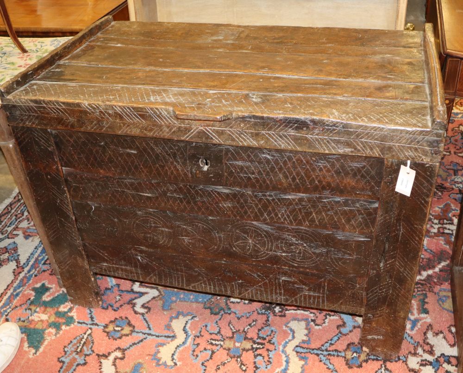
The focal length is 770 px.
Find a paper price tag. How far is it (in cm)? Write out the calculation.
Pixel: (405, 180)
Edges: (403, 193), (409, 161)
Size in pixels = √((409 - 403)² + (193 - 161)²) = 33 px
Actual size ≈ 8.0 cm
Depth = focal length × actual size / size in pixels = 770 × 8.0 / 33 = 186.7 cm
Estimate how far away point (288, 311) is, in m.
2.36
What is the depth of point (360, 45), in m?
2.28
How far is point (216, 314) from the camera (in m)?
2.35
